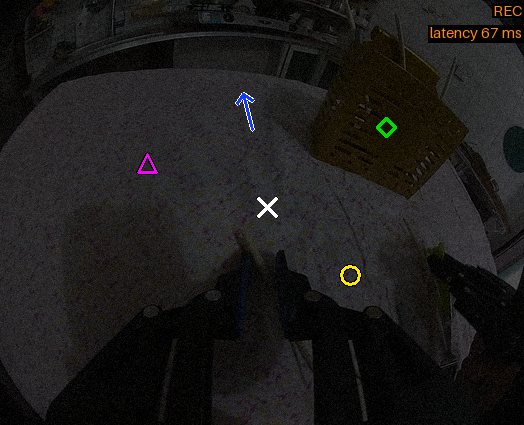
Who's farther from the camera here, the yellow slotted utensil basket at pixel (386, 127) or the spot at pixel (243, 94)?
spot at pixel (243, 94)
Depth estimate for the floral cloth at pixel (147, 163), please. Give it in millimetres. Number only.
145
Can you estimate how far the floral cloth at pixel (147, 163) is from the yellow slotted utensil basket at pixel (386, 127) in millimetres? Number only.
219
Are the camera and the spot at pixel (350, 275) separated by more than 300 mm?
nope
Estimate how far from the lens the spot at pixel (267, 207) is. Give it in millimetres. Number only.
151
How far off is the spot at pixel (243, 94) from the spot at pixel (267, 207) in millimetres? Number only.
181
